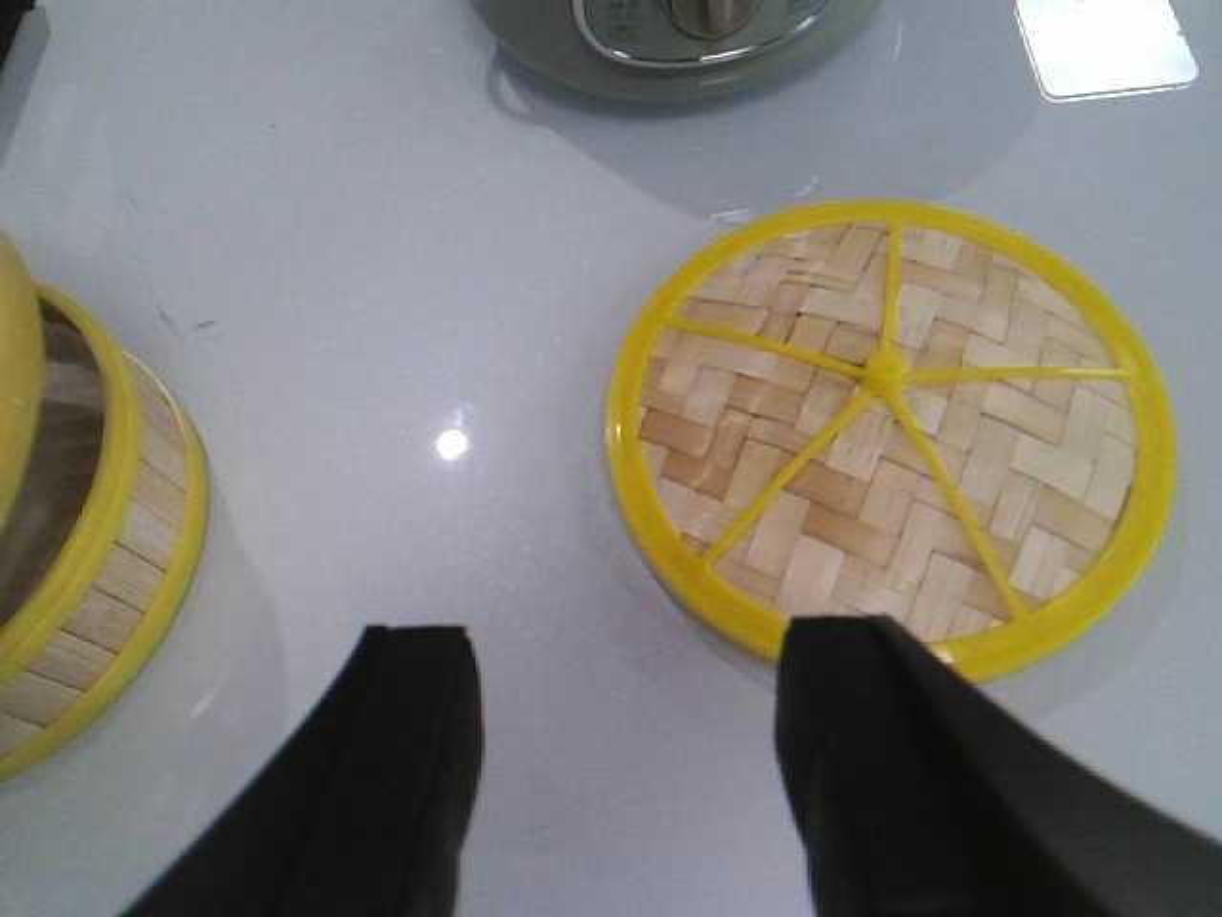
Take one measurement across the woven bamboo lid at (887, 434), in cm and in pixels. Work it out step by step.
Real size ≈ 21.9 cm
Edges: (609, 408), (1173, 461)
Size in the image = √((1173 - 609)² + (461 - 408)²) = 566 px
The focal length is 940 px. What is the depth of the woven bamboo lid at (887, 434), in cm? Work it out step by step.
Distance = focal length × real size / size in the image = 940 × 21.9 / 566 = 36.4 cm
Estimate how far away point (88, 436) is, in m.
0.389
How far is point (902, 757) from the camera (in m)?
0.085
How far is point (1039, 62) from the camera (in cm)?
49.0
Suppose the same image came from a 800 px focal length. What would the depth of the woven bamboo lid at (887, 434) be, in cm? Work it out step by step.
Distance = focal length × real size / size in the image = 800 × 21.9 / 566 = 31.0 cm
